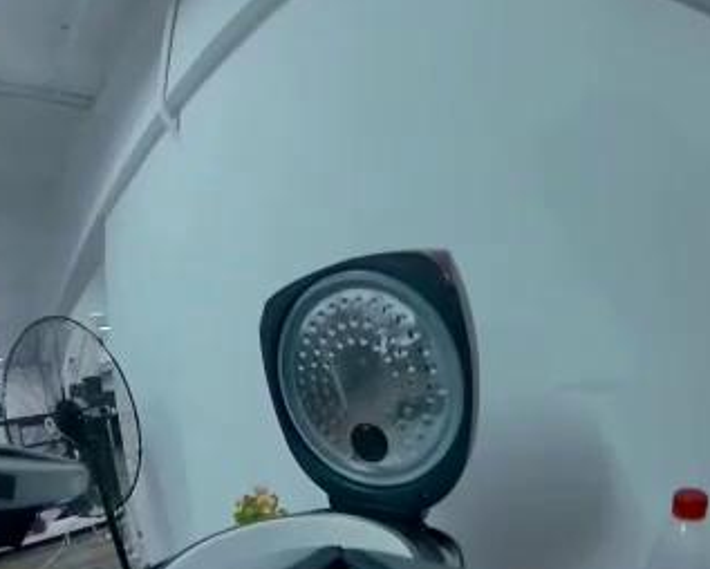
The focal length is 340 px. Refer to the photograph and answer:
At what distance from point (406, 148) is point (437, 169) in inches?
2.88

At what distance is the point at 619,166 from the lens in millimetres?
369

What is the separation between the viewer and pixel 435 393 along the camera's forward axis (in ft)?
0.963

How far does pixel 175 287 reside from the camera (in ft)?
3.445

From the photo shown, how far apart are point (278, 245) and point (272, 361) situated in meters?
0.379

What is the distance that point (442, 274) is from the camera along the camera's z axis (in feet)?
0.918

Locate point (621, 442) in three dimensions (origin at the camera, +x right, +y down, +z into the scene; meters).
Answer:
(0.322, 0.166, 0.311)

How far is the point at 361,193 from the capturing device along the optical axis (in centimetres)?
60.8

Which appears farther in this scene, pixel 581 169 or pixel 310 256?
pixel 310 256

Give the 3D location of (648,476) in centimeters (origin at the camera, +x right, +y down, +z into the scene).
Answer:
(35.3, 19.8, 28.0)

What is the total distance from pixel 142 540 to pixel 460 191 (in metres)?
2.219

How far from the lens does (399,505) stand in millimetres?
291

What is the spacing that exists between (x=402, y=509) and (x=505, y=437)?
0.193m

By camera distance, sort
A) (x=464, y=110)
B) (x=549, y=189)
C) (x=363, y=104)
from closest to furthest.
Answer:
1. (x=549, y=189)
2. (x=464, y=110)
3. (x=363, y=104)

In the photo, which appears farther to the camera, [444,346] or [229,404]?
[229,404]

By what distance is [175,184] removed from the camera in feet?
3.667

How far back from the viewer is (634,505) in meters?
0.279

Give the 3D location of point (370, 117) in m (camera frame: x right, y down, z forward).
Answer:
(0.028, -0.302, 0.617)

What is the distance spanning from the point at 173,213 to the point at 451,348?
1119 mm

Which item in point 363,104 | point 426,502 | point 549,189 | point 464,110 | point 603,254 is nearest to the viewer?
point 426,502

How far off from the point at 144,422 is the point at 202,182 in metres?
1.011

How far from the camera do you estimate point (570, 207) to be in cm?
40.1

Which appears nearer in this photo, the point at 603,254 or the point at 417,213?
the point at 603,254
